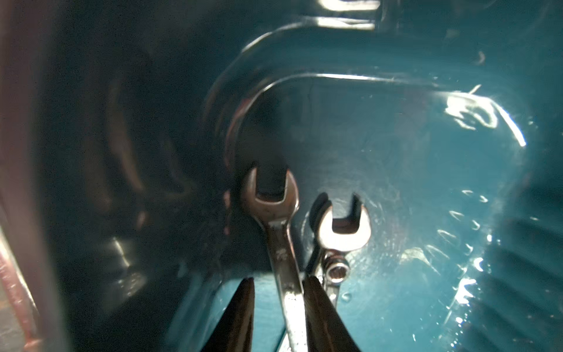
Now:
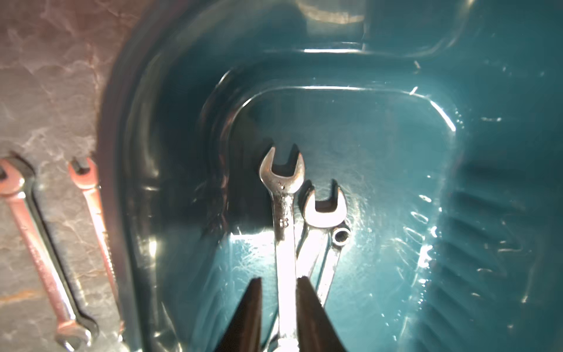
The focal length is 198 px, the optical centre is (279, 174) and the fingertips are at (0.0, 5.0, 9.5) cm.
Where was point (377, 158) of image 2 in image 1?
[418, 172]
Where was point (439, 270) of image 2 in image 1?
[481, 311]
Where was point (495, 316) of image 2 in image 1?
out of view
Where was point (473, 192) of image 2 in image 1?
[541, 223]
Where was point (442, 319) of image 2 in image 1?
out of view
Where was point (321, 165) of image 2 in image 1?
[349, 175]
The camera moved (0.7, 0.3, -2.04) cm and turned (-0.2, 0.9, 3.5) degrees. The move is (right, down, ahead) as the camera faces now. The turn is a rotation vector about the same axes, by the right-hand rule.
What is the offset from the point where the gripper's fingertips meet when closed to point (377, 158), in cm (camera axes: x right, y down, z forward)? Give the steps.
In image 1: (418, 172)
Lens distortion: small
With the camera's turn undone = (418, 172) rotated by (0.2, -0.9, -3.5) degrees = (413, 163)
Parallax in x = 413 - 377 = 36 px
Pixels from centre = 413 - 279 = 134 px
Depth = (focal length * move right - pixels from centre * move ahead) / parallax = (198 * 0.7 - 134 * (-2.04)) / 36 = (138.6 - (-273.36)) / 36 = 411.96 / 36 = 11.4 cm
Right of the camera = (x - centre x) * depth / focal length = (377 - 279) * 11.4 / 198 = 5.6 cm
Down from the camera = (y - centre y) * depth / focal length = (158 - 174) * 11.4 / 198 = -0.9 cm
Offset = (right, down, depth) - fingertips = (5.6, -0.9, 11.4) - (0.0, 5.0, 9.5) = (5.6, -5.9, 1.9) cm
Is that point where the fingertips would close? no
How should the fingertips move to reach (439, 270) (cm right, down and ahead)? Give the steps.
In image 1: (481, 311)
Lens distortion: small
With the camera's turn undone = (481, 311) rotated by (0.2, -0.9, -3.5) degrees = (482, 296)
Parallax in x = 482 - 439 = 43 px
Pixels from centre = 482 - 279 = 203 px
Depth = (focal length * move right - pixels from centre * move ahead) / parallax = (198 * 0.7 - 203 * (-2.04)) / 43 = (138.6 - (-414.12)) / 43 = 552.72 / 43 = 12.9 cm
Right of the camera ≈ 10.4 cm
Down from the camera ≈ 5.9 cm
Offset = (right, down, depth) - fingertips = (10.4, 5.9, 12.9) - (0.0, 5.0, 9.5) = (10.4, 0.9, 3.4) cm
Is that point where the fingertips would close? no
